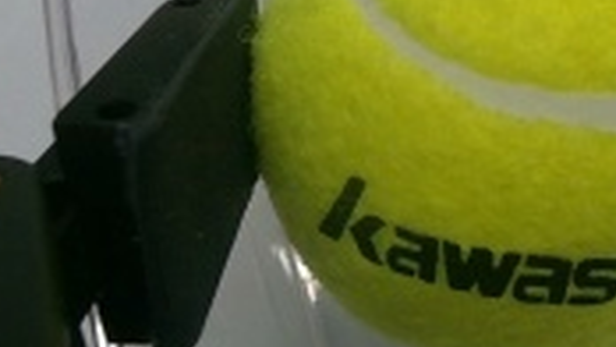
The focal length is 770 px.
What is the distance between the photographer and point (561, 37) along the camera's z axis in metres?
0.077

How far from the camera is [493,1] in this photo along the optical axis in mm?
80

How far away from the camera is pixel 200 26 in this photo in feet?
0.319

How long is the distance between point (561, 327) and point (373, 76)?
0.035 meters

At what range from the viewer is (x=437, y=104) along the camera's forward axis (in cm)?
7.9

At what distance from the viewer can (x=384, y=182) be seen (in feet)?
0.277

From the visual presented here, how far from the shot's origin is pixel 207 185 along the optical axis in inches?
3.72

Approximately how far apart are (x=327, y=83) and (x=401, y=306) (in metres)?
0.028

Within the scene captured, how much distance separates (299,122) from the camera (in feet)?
0.306

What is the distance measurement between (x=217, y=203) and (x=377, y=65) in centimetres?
2.8

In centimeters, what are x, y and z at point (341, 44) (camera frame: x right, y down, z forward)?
(0.4, -1.5, 8.7)

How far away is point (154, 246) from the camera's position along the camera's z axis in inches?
3.31

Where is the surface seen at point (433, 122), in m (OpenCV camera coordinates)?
(0.013, -0.005, 0.079)

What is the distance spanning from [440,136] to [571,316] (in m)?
0.026

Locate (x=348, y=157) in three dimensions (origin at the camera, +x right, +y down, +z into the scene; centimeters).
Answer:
(0.5, -0.2, 8.7)

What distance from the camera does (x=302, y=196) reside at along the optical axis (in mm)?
95
